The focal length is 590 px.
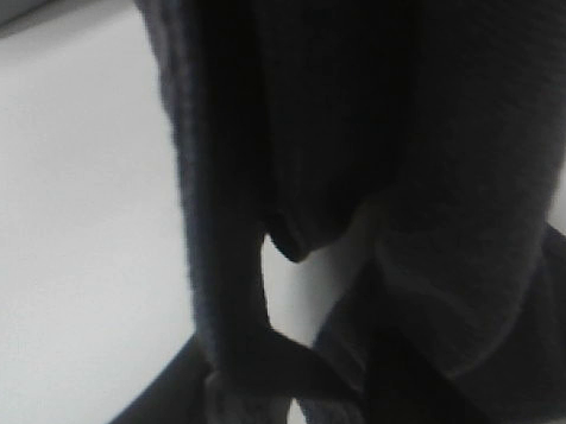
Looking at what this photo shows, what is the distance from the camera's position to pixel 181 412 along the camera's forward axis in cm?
8.5

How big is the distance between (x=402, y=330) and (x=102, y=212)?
0.133 metres

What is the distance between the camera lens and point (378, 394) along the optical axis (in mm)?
108

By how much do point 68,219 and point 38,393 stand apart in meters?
0.062

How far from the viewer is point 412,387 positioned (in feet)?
0.301

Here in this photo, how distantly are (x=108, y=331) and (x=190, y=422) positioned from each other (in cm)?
11.2

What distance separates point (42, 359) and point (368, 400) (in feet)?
0.395

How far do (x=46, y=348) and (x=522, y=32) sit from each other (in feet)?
0.565

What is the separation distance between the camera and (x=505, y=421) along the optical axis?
0.546ft

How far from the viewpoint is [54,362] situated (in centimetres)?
19.0

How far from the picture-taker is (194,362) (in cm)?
9.9

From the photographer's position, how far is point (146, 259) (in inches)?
7.99

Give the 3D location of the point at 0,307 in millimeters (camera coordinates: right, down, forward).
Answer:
(-95, 32, 204)

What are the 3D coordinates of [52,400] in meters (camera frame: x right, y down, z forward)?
(-0.070, 0.058, 0.184)

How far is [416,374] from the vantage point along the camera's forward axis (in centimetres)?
9.5

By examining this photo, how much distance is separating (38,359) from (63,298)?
0.021 metres

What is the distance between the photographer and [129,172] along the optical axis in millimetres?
222

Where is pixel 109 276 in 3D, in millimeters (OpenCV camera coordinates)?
(-58, 22, 201)
